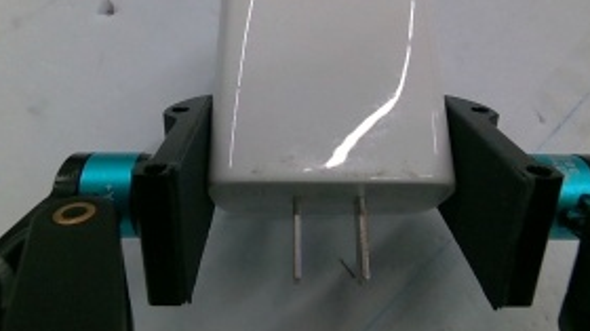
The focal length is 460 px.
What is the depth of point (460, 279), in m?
0.10
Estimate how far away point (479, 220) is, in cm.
7.9
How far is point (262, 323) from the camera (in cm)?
10.1
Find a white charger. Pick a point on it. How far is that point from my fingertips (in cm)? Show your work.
Where the fingertips would meet: pixel (323, 156), depth ≈ 11.4 cm
White charger: pixel (329, 144), depth ≈ 7.9 cm
Ahead = object depth - fingertip depth = 7.9 - 11.4 = -3.5 cm
Right of the fingertips ≈ -0.2 cm
Down from the fingertips ≈ -0.4 cm
Straight-line distance = √(ahead² + right² + down²) = √((-3.5)² + (-0.2)² + (-0.4)²) = 3.5 cm
